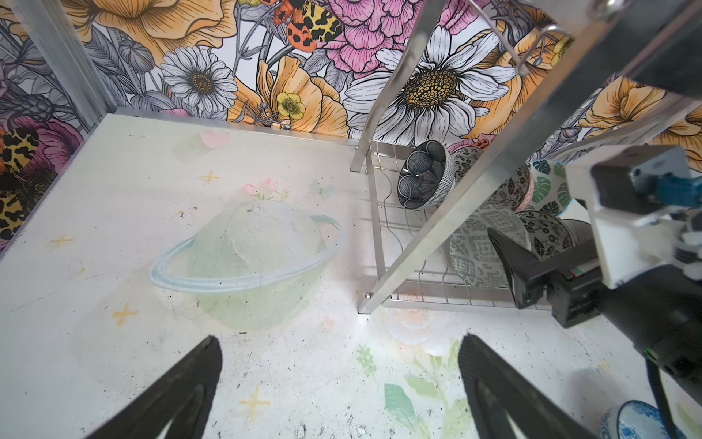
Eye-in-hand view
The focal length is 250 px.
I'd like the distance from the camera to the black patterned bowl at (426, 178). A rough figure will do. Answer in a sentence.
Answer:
The black patterned bowl at (426, 178) sits about 450 millimetres away.
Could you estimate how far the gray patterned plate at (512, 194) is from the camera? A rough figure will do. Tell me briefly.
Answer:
465 millimetres or so.
